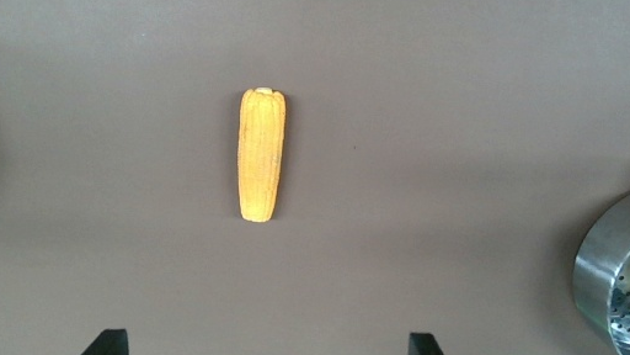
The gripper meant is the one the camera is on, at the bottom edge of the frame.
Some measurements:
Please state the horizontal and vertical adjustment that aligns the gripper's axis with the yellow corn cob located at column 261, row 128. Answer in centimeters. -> Left: 3.3 centimeters and up: 6.3 centimeters
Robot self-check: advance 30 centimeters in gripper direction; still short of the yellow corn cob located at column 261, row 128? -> Yes
